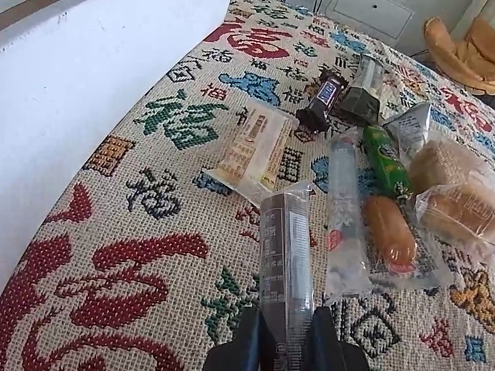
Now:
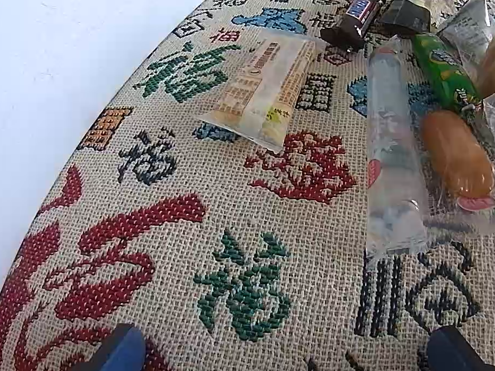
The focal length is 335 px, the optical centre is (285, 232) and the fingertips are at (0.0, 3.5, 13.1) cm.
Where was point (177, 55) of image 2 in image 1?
[172, 100]
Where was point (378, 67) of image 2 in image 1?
[340, 155]
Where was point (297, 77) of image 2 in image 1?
[280, 151]
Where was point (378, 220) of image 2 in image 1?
[336, 275]
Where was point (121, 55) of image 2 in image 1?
[131, 89]
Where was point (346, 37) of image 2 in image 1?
[315, 120]
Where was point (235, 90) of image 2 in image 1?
[236, 155]
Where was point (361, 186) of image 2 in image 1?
[320, 246]
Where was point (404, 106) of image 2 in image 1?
[356, 189]
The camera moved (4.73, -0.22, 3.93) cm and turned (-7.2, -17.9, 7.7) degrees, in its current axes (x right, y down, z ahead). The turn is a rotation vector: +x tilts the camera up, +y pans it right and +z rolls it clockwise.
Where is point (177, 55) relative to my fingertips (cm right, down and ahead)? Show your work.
In image 1: (172, 100)
Lens distortion: large, but it has little effect on this depth
With the camera's turn undone = (172, 100) rotated by (7.2, 17.9, -7.7) degrees = (258, 68)
Shift in x = 258 - 177 = 81 px
Pixels from centre = 258 - 285 = -27 px
Depth = (focal length * move right - pixels from centre * move ahead) / shift = (335 * 4.73 - (-27) * 3.93) / 81 = (1584.55 - (-106.11)) / 81 = 1690.66 / 81 = 20.9 cm
Right of the camera: about -7.8 cm
Down from the camera: about -12.8 cm
Offset = (right, down, depth) - fingertips = (-7.8, -12.8, 20.9) - (0.0, 3.5, 13.1) = (-7.8, -16.3, 7.8) cm
Between the fingers? no
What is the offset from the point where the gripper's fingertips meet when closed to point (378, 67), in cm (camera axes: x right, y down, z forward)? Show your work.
In image 1: (340, 155)
Lens distortion: too large to triangulate
Depth by eye: about 16.5 cm
Right of the camera: about 5.2 cm
Down from the camera: about -9.2 cm
Offset = (right, down, depth) - fingertips = (5.2, -9.2, 16.5) - (0.0, 3.5, 13.1) = (5.2, -12.7, 3.4) cm
Between the fingers? no
